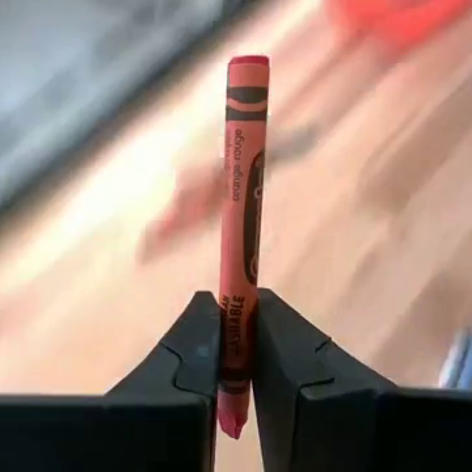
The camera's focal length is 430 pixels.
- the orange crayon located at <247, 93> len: 3 in.
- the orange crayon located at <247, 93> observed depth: 3 in.
